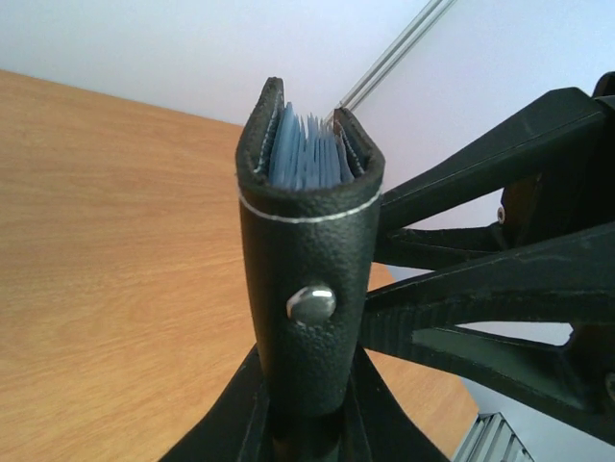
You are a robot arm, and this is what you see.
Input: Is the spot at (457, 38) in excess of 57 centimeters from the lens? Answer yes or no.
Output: yes
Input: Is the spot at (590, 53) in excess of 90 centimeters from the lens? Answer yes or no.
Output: no
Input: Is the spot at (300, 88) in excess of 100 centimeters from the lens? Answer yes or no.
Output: no
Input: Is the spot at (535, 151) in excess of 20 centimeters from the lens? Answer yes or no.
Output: no
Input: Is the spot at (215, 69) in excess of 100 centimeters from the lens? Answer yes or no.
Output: no
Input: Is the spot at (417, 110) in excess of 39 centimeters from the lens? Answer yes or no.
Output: yes
